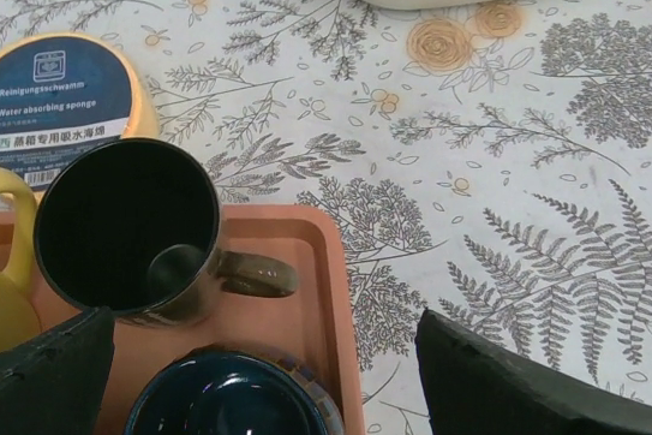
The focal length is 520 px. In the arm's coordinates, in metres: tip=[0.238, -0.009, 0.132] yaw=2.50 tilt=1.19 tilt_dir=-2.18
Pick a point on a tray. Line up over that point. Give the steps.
Tray: at (301, 323)
Where the gripper would land: (279, 360)
Offset right in the picture: about 0.011 m
Offset up in the picture: about 0.018 m
Picture right, in the arm's axes = (cos(yaw), sin(yaw)) = (cos(2.50), sin(2.50)) = (-0.801, 0.598)
Picture up, in the arm's axes = (-sin(yaw), cos(yaw)) = (-0.598, -0.801)
Move = offset right * picture right + offset up * picture up = 0.011 * (-0.801, 0.598) + 0.018 * (-0.598, -0.801) = (-0.020, -0.008) m
Goal = tip + move = (0.238, -0.009) + (-0.020, -0.008) = (0.218, -0.017) m
Length of the move = sqrt((-0.020)^2 + (-0.008)^2) = 0.022 m
Lined up before moving (within 0.02 m)? 0.022 >= 0.02, so no
